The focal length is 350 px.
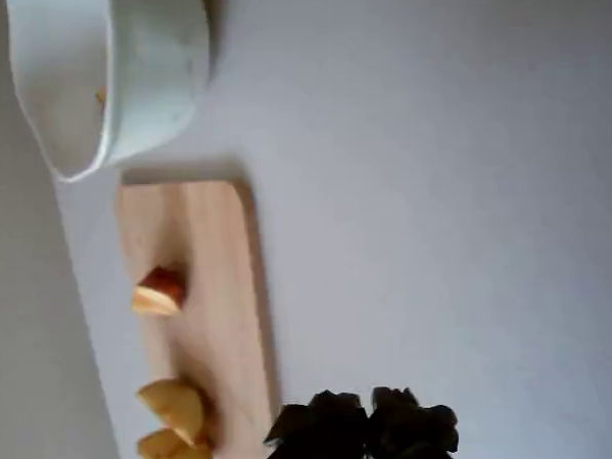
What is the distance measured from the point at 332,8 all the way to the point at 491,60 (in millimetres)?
62

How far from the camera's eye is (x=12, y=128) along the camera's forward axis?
390 millimetres

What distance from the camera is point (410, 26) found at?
0.420 feet

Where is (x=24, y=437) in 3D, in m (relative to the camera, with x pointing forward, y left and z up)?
(0.378, 0.332, -0.244)

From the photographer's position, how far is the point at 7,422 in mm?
369

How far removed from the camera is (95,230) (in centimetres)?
32.9

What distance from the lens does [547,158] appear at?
0.114 m

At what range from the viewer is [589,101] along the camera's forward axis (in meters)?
0.105

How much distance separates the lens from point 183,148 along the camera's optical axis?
216mm

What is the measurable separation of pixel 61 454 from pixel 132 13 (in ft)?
1.680

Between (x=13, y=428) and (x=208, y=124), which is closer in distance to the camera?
(x=208, y=124)

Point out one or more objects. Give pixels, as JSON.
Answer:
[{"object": "bowl", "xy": [159, 60]}]

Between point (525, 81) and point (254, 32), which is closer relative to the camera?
point (525, 81)

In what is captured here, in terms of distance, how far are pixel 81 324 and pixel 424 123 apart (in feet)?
1.535

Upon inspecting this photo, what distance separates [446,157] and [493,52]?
0.033 m

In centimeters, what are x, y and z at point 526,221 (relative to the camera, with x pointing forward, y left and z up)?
(12.1, -7.1, 0.2)

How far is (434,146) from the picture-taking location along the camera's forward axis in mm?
132

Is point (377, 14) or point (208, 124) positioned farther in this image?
point (208, 124)
